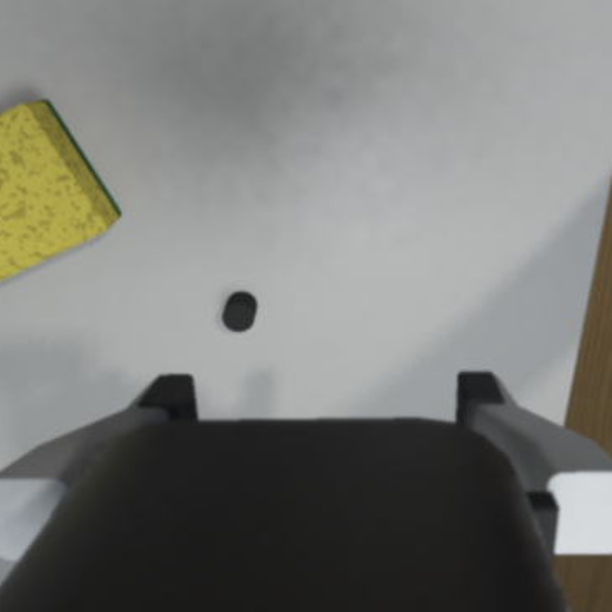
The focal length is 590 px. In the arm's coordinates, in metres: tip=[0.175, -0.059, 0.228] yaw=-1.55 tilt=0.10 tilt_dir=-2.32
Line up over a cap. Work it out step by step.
Cap: pixel (240, 311)
Spot straight below the gripper: (323, 206)
Offset right in the image ~ -0.052 m
Offset up in the image ~ -0.057 m
Image right, in the arm's axes = (cos(yaw), sin(yaw)) = (cos(-1.55), sin(-1.55)) = (0.021, -1.000)
Image up, in the arm's axes = (-sin(yaw), cos(yaw)) = (1.000, 0.021)
Move = offset right * image right + offset up * image up = -0.052 * (0.021, -1.000) + (-0.057) * (1.000, 0.021) = (-0.058, 0.051) m
Target = tip + move = (0.175, -0.059) + (-0.058, 0.051) = (0.117, -0.008) m
Distance to move = sqrt((-0.058)**2 + 0.051**2) = 0.077 m
Lined up to begin with (within 0.02 m)? 0.077 >= 0.02, so no
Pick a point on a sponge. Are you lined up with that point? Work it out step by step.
Sponge: pixel (19, 197)
Spot straight below the gripper: (323, 206)
Offset right in the image ~ -0.158 m
Offset up in the image ~ 0.018 m
Image right, in the arm's axes = (cos(yaw), sin(yaw)) = (cos(-1.55), sin(-1.55)) = (0.021, -1.000)
Image up, in the arm's axes = (-sin(yaw), cos(yaw)) = (1.000, 0.021)
Move = offset right * image right + offset up * image up = -0.158 * (0.021, -1.000) + 0.018 * (1.000, 0.021) = (0.015, 0.158) m
Target = tip + move = (0.175, -0.059) + (0.015, 0.158) = (0.190, 0.099) m
Distance to move = sqrt(0.015**2 + 0.158**2) = 0.159 m
Lined up (within 0.02 m)? 0.159 >= 0.02, so no
